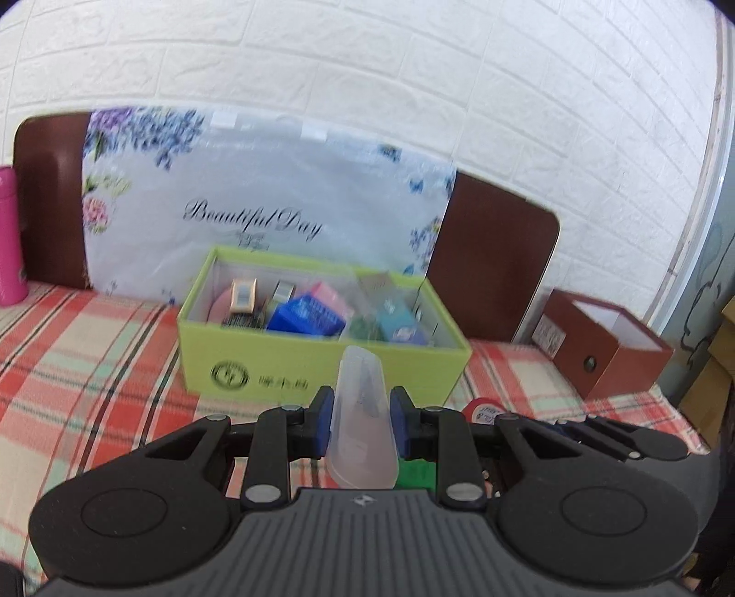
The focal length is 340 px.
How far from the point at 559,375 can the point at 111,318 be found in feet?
2.201

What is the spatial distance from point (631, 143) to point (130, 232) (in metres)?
0.838

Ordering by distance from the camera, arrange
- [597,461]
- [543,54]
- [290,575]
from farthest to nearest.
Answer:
1. [543,54]
2. [597,461]
3. [290,575]

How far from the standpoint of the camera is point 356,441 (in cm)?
13.1

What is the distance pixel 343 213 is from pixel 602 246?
511 millimetres

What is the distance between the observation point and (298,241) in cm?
41.6

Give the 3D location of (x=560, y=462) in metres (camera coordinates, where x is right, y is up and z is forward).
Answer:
(0.046, -0.035, 0.064)

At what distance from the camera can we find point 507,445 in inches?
3.19

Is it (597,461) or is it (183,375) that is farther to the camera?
(183,375)

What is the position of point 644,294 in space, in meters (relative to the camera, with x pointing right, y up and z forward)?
(0.706, 0.042, 0.642)

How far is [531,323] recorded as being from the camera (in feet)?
1.921

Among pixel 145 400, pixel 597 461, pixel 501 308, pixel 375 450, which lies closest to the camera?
pixel 597 461

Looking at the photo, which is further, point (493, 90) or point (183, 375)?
point (493, 90)

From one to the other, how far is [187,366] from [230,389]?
0.156 feet

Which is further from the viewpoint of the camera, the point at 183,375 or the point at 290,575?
the point at 183,375

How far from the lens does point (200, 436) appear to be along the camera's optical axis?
0.086 m

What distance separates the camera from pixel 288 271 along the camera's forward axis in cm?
41.6

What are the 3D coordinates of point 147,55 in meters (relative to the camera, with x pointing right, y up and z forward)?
(-0.268, 0.317, 0.270)

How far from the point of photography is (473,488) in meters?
0.061

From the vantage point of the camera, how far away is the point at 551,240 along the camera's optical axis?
0.487 metres

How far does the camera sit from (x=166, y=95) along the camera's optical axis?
306 mm

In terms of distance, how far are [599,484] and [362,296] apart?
391mm

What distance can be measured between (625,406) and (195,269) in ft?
2.423
